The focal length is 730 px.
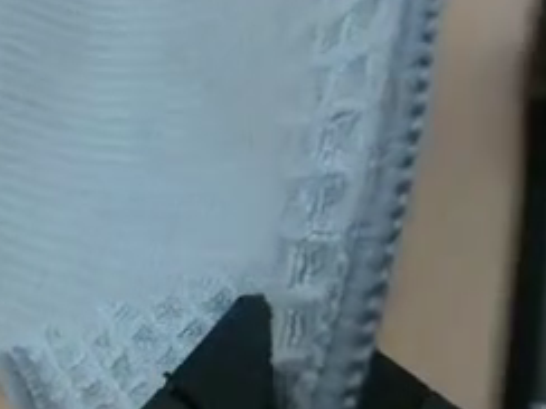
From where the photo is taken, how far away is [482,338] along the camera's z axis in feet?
1.10

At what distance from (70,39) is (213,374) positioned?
0.904ft

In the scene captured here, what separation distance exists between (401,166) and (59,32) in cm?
25.9

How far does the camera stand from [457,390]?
327 millimetres

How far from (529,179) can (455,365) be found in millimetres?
98

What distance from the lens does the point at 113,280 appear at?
0.29 meters

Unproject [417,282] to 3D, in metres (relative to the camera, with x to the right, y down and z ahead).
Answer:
(0.064, 0.035, 0.335)

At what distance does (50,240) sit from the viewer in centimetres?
29.6

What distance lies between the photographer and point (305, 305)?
95 mm

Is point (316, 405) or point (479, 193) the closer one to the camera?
point (316, 405)

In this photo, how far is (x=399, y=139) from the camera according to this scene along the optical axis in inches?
4.04

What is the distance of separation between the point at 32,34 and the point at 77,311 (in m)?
0.13

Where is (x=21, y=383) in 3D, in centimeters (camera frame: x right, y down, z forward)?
(-10.0, 7.1, 27.9)

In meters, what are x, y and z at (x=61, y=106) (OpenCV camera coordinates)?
(-0.094, -0.044, 0.314)

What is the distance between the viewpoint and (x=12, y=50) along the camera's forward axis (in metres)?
0.32

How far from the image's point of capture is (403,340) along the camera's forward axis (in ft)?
1.07

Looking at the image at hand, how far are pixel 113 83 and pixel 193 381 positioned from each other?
260 mm

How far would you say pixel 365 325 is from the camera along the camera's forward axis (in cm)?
8.9

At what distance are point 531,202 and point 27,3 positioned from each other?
0.25 m
